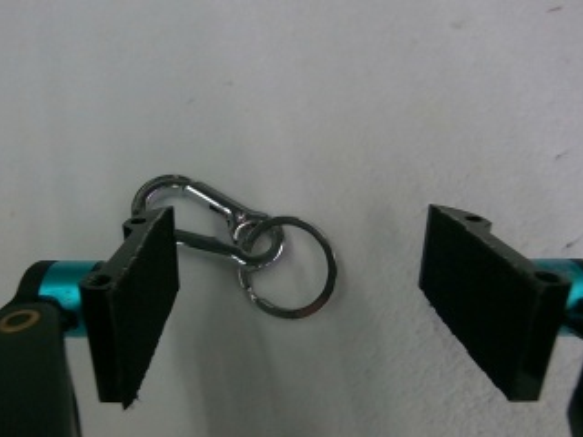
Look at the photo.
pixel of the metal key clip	[237, 241]
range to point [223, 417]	114 millimeters.
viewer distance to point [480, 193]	128 millimeters.
